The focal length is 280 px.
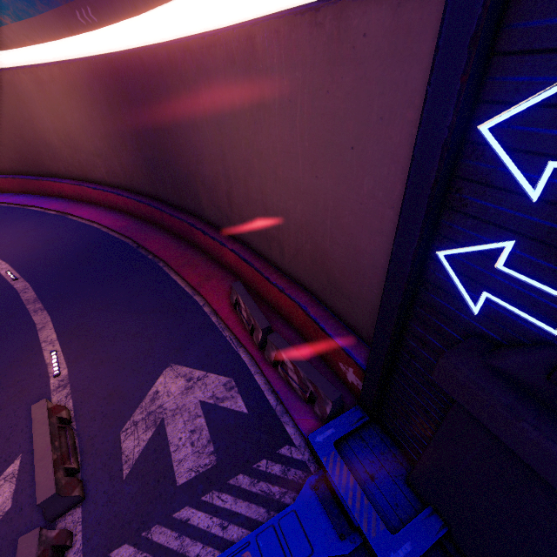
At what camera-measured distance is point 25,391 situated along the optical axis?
26.3 ft

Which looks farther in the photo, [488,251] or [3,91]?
[3,91]

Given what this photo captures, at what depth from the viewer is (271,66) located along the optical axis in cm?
597

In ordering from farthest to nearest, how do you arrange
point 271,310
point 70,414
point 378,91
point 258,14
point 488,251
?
point 271,310 > point 70,414 > point 258,14 > point 378,91 > point 488,251

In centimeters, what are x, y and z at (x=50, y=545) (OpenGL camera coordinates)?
(-405, -474, -495)

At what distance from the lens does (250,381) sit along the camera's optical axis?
7.83 meters

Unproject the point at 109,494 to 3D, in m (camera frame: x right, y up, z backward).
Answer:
(-3.59, -4.59, -5.91)

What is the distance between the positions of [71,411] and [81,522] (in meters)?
2.80

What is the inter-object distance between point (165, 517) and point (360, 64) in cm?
887

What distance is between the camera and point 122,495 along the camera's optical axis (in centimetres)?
589

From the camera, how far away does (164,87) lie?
10.2 metres

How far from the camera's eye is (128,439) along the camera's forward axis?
22.2 ft

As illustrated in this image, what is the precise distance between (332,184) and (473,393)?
437 centimetres

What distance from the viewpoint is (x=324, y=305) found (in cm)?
802

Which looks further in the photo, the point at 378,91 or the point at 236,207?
the point at 236,207

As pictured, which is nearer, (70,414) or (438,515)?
(438,515)

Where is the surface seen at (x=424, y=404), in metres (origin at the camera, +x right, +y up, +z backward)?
(2.54, -2.19, -4.86)

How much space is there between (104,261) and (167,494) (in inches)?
435

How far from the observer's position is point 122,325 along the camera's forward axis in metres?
9.88

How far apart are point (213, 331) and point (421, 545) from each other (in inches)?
281

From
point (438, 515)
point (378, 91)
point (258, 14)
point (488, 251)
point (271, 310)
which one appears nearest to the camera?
point (488, 251)

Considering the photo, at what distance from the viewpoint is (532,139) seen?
2.44 metres

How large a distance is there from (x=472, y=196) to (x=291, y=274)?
20.3 ft
